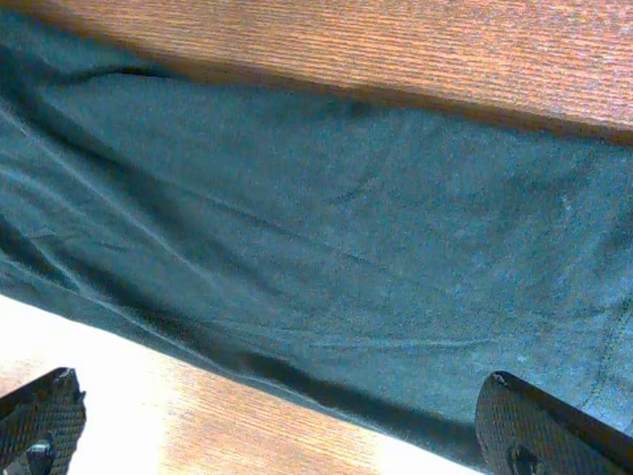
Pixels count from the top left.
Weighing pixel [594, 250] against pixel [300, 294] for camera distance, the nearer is pixel [594, 250].
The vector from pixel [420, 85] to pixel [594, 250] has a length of 4.6 inches.
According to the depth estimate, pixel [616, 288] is 8.7 inches from the camera.
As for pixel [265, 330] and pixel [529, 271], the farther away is pixel [265, 330].
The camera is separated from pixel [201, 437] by 11.7 inches.
